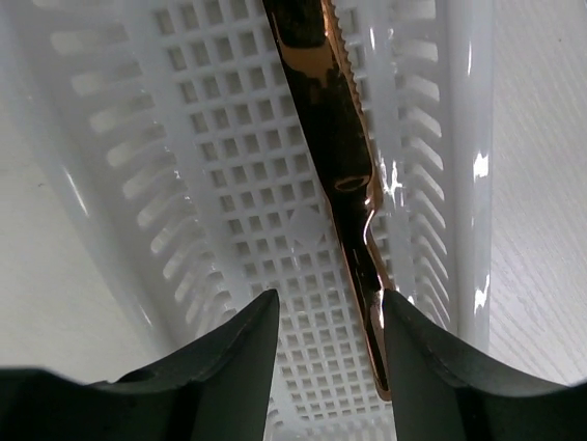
What's the distance to the small white basket at [152, 108] from the camera position? Use a full sentence.
Answer:
The range from the camera to the small white basket at [152, 108] is 5.1 inches.
In the approach direction, what's the distance between the fingertips and the copper-brown serrated knife at [305, 25]? Use a full sentence.
Answer:
Moving straight along its axis, the tool tip reaches the level of the copper-brown serrated knife at [305, 25] after 1.3 inches.
Lateral offset direction of the small white basket at [152, 108] relative to the TCP: left or right? Use a full sentence.
Answer:
To grasp the small white basket at [152, 108], the jaws have to slide left.
